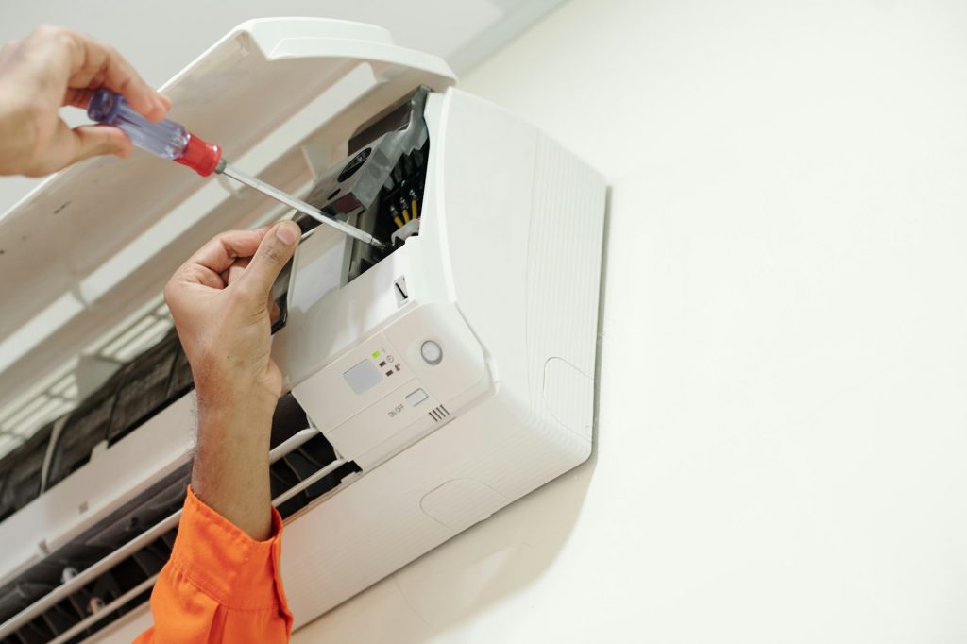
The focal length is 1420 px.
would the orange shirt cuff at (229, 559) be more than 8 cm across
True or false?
True.
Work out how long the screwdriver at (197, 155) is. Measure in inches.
9
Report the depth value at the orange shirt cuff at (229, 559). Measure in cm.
106
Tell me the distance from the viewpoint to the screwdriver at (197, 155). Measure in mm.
996
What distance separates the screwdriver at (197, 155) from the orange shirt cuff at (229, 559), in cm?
30
